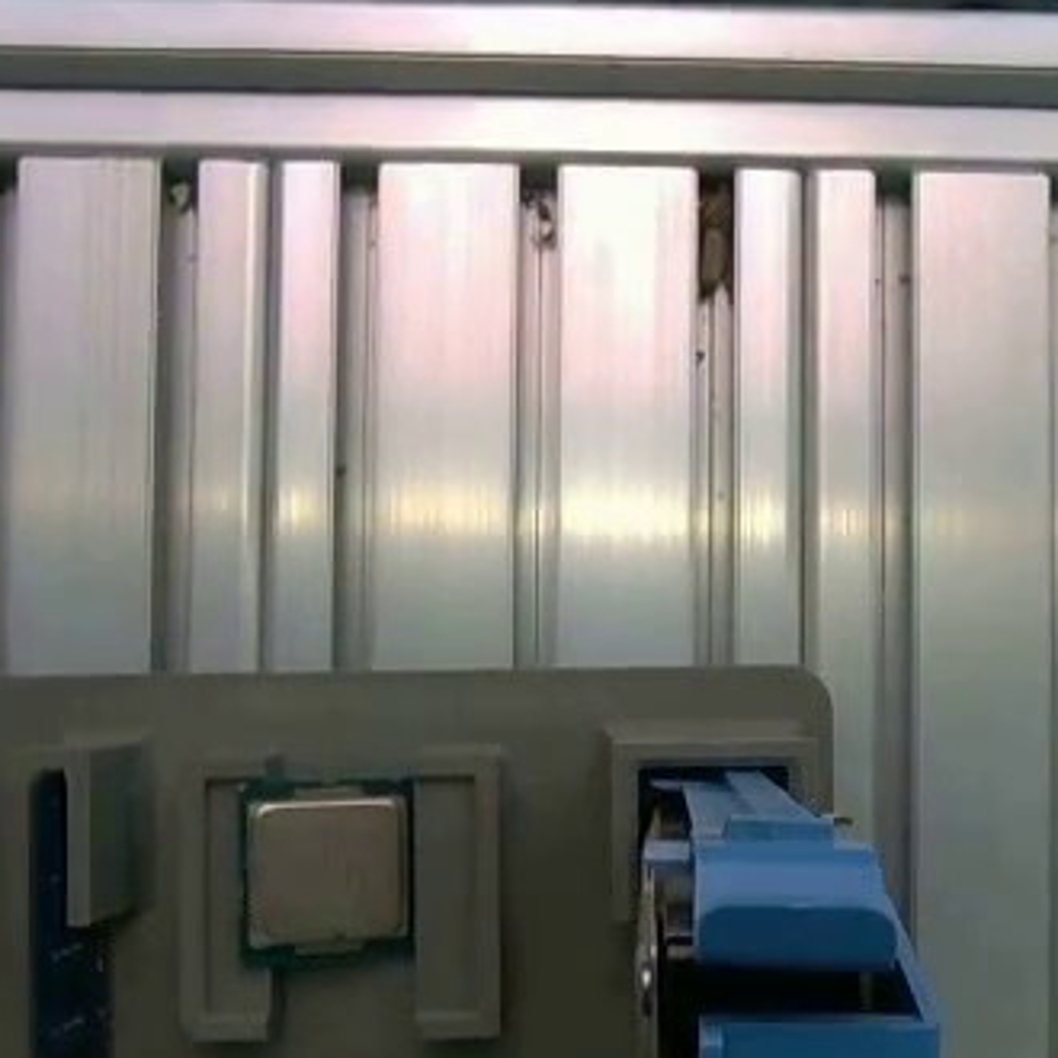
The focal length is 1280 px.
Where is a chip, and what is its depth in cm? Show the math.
Location: (322, 873)
Edges: (245, 872), (408, 872)
Apparent size = 408 - 245 = 163 px
Real size ~ 3.3 cm
Distance from the camera = focal length * real size / apparent size = 1280 * 3.3 / 163 = 25.9 cm
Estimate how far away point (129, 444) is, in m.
0.280
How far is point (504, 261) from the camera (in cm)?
28.4
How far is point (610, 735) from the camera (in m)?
0.261
